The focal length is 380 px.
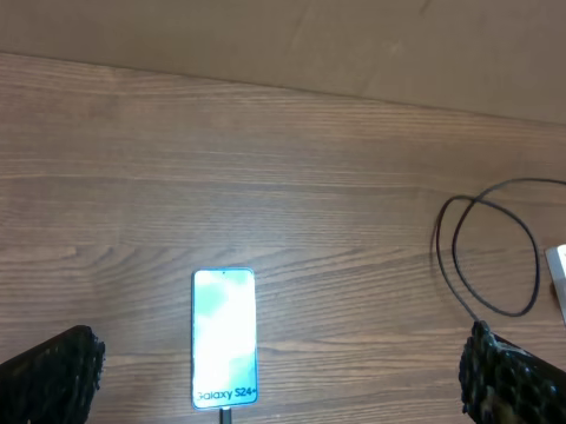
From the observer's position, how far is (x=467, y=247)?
1.999ft

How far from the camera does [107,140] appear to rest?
1.629 feet

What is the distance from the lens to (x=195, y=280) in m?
0.469

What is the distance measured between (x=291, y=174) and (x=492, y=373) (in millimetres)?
482

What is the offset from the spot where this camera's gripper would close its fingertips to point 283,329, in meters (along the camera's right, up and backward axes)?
(0.001, -0.115, -0.392)

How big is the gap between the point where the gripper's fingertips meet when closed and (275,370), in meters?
0.407

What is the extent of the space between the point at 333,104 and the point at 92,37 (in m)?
0.352

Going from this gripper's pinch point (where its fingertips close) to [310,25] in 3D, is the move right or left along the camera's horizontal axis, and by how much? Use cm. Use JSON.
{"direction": "right", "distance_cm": 3.6}

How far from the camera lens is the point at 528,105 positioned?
27.39 inches

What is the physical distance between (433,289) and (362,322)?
130mm

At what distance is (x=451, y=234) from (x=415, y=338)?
0.585ft

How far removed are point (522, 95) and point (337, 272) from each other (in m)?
0.471

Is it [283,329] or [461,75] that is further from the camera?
[461,75]

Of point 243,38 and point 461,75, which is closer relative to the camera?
point 243,38

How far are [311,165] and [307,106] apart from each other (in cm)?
10.1

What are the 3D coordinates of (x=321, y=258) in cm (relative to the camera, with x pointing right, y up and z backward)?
(5.3, -6.5, -53.2)

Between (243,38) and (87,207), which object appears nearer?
(87,207)

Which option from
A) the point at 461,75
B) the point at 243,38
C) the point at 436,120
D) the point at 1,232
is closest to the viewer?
the point at 1,232

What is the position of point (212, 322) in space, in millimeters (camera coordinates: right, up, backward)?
(-84, -132, -459)

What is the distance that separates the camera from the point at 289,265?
51.6 centimetres

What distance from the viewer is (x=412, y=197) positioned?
608 mm

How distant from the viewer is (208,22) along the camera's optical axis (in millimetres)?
473

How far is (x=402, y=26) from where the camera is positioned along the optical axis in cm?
49.8

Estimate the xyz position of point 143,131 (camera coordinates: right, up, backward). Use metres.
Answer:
(-0.187, 0.108, -0.515)

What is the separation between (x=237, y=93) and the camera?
1.885ft

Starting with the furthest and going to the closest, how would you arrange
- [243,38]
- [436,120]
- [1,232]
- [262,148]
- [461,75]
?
[436,120]
[461,75]
[262,148]
[243,38]
[1,232]

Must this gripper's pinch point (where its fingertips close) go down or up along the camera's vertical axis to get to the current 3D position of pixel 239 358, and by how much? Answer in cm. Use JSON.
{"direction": "down", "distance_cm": 14.0}
